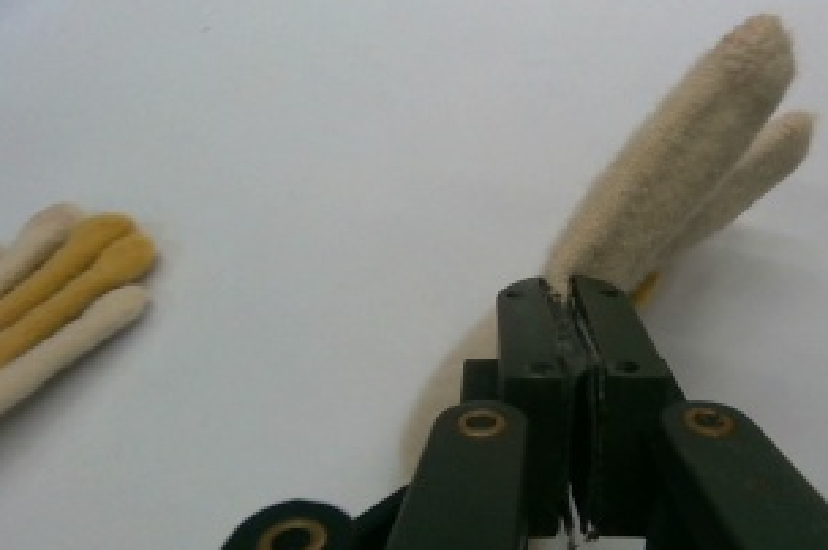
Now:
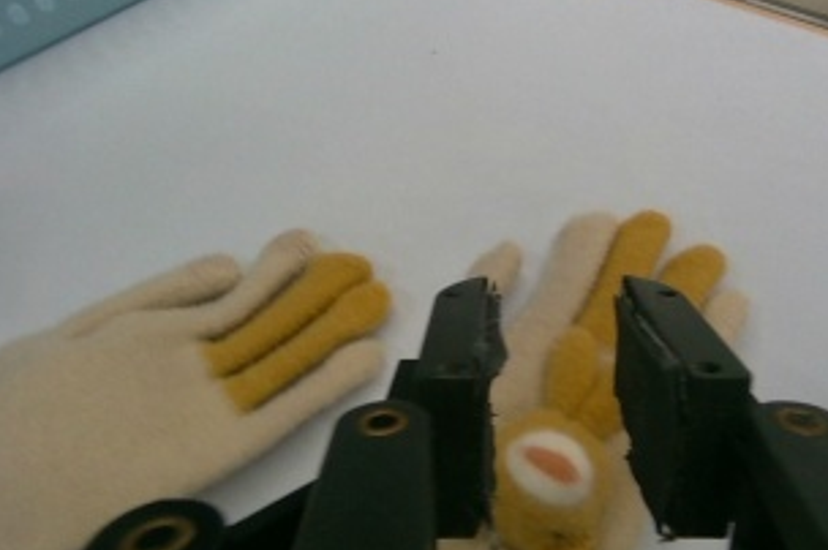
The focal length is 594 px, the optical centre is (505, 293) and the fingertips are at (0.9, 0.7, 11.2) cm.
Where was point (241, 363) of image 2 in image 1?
out of view
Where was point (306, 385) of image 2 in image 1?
[61, 334]
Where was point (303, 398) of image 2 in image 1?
[58, 346]
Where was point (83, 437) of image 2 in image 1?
out of view
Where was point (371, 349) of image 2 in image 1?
[134, 294]
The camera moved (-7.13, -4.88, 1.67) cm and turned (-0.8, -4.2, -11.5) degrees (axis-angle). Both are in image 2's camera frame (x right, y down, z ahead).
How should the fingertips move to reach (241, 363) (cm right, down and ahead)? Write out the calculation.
Match in image 1: out of view, so can't triangulate
Estimated depth ≈ 20.2 cm
Right of the camera = (x - centre x) * depth / focal length = (241 - 505) * 20.2 / 594 = -9.0 cm
Down from the camera = (y - centre y) * depth / focal length = (363 - 293) * 20.2 / 594 = 2.4 cm
From the fingertips = (right, down, depth) - fingertips = (-9.0, 2.4, 20.2) - (0.9, 0.7, 11.2) = (-9.9, 1.7, 9.0) cm
Between the fingers? no
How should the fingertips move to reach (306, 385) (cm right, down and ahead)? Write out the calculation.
Match in image 1: (61, 334)
Lens distortion: small
Corrected for the turn = (61, 334) rotated by (0.8, 4.2, 11.5) degrees = (127, 243)
Disparity in x = 127 - 306 = -179 px
Pixels from centre = 127 - 505 = -378 px
Depth = (focal length * move right - pixels from centre * move ahead) / disparity = (594 * (-7.13) - (-378) * 1.67) / (-179) = (-4235.22 - (-631.26)) / (-179) = -3603.96 / (-179) = 20.1 cm
Right of the camera = (x - centre x) * depth / focal length = (306 - 505) * 20.1 / 594 = -6.7 cm
Down from the camera = (y - centre y) * depth / focal length = (385 - 293) * 20.1 / 594 = 3.1 cm
From the fingertips = (right, down, depth) - fingertips = (-6.7, 3.1, 20.1) - (0.9, 0.7, 11.2) = (-7.6, 2.4, 8.9) cm
Between the fingers? no
